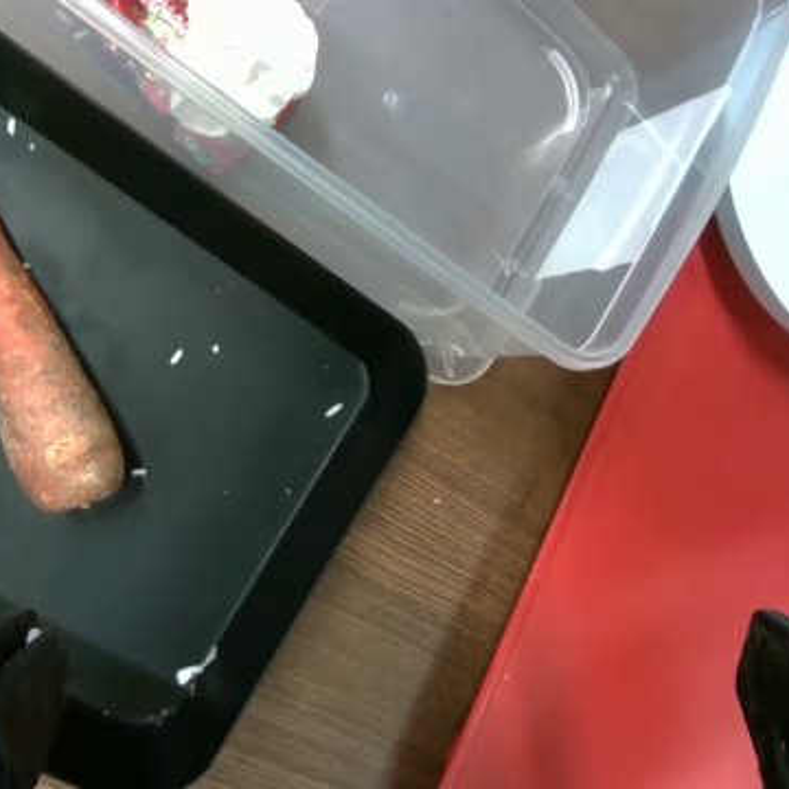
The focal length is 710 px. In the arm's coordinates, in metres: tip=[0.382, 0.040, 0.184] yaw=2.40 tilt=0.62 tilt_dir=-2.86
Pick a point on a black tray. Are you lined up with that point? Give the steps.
Black tray: pixel (172, 573)
Spot straight below the gripper: (224, 511)
Gap right in the picture ≈ -0.019 m
Gap up in the picture ≈ -0.023 m
Picture right, in the arm's axes = (cos(yaw), sin(yaw)) = (cos(2.40), sin(2.40)) = (-0.737, 0.675)
Picture up, in the arm's axes = (-sin(yaw), cos(yaw)) = (-0.675, -0.737)
Move = gap right · picture right + gap up · picture up = -0.019 · (-0.737, 0.675) + (-0.023) · (-0.675, -0.737) = (0.030, 0.004) m
Goal = tip + move = (0.382, 0.040) + (0.030, 0.004) = (0.412, 0.044) m
Distance to move = √(0.030² + 0.004²) = 0.030 m
Lined up (within 0.02 m)? 0.030 ≥ 0.02, so no
